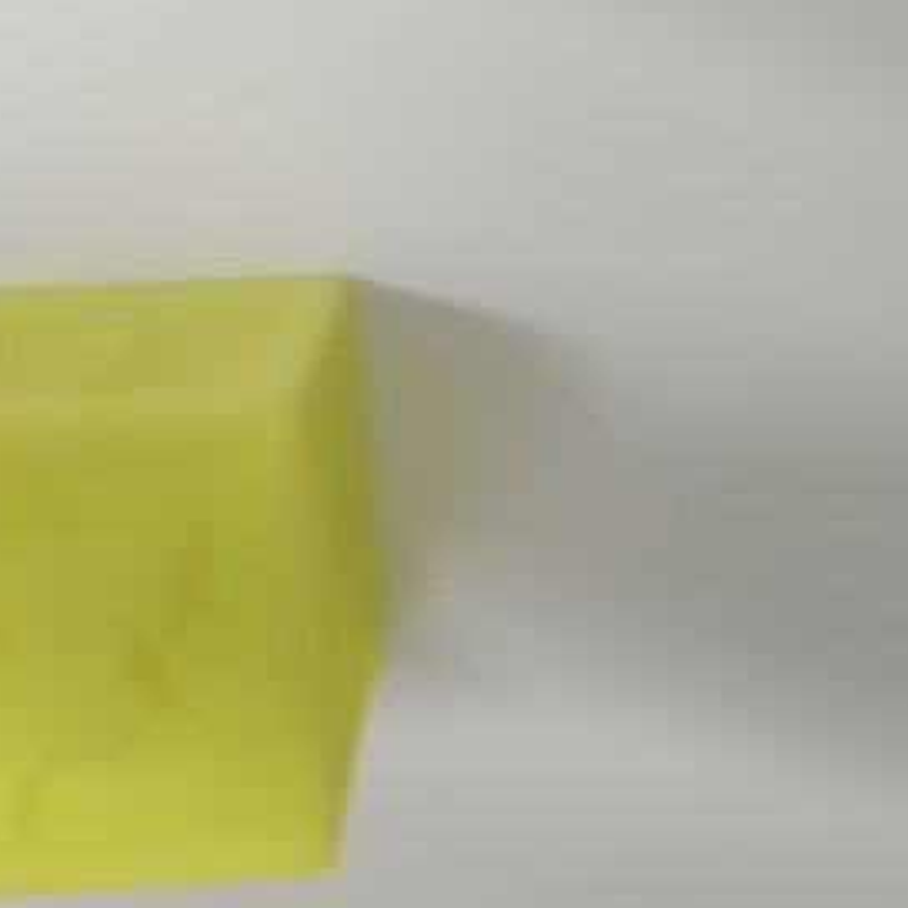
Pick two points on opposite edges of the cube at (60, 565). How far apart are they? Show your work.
True size ≈ 7.3 cm
Edge pixels: (41, 289), (82, 885)
Size in pixels = sqrt((82 - 41)^2 + (885 - 289)^2) = 597 px
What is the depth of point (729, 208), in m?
0.214
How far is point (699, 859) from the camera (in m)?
0.242
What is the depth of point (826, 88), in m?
0.210
